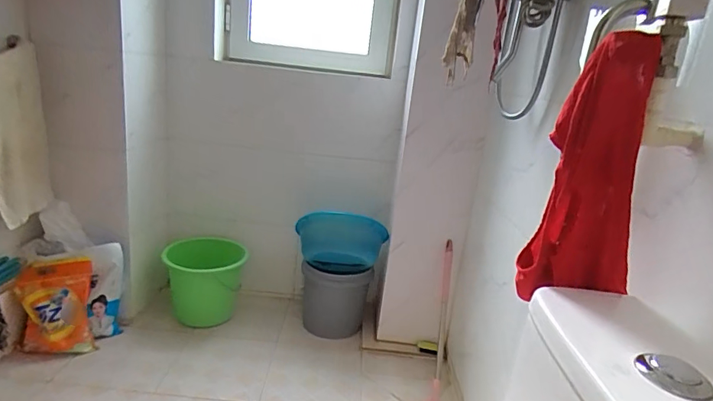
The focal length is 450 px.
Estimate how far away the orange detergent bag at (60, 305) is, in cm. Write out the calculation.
Endpoints: (55, 259), (55, 353)
True size: about 30.4 cm
Size in the image = 353 - 259 = 94 px
Distance from the camera = focal length * true size / size in the image = 450 * 30.4 / 94 = 145.5 cm
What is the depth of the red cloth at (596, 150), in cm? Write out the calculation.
Endpoints: (608, 33), (571, 288)
True size: about 31.2 cm
Size in the image = sqrt((608 - 571)^2 + (288 - 33)^2) = 258 px
Distance from the camera = focal length * true size / size in the image = 450 * 31.2 / 258 = 54.4 cm
